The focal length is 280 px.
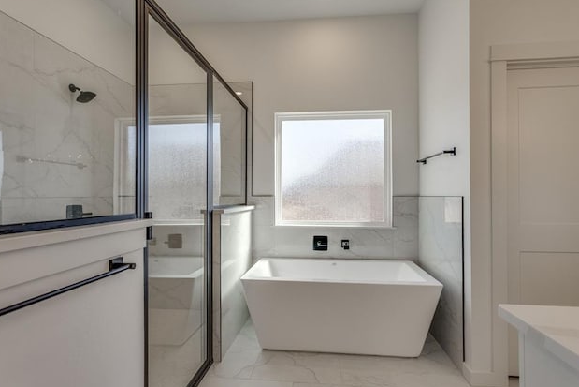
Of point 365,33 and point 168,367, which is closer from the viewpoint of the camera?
point 168,367

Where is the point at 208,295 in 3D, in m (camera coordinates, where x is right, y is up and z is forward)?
(-0.55, -0.69, 1.91)

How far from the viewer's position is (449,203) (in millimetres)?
2010

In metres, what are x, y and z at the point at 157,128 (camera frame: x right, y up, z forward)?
(-0.64, 0.32, 1.38)

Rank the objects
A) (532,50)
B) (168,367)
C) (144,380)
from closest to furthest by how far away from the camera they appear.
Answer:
(144,380), (168,367), (532,50)

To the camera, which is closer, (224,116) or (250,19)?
(224,116)

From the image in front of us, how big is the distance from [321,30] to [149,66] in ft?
6.65

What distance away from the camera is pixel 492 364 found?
173 centimetres

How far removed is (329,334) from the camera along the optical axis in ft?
6.56

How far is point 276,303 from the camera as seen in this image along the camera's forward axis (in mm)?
1959

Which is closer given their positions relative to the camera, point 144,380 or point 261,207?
point 144,380

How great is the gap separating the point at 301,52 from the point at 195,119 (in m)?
1.53

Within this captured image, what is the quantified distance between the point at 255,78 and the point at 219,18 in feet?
2.18

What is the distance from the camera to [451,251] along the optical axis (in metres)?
1.99

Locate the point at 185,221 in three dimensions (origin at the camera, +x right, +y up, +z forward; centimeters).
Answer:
(-60, -16, 164)

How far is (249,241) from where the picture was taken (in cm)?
270

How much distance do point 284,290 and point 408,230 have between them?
1.40 meters

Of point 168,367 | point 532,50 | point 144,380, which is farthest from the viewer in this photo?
point 532,50

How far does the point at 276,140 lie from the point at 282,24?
113cm

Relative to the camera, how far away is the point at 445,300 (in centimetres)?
211

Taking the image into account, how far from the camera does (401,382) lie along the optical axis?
1754 mm

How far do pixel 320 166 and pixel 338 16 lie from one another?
1448mm

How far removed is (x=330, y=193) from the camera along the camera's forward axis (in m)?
2.80
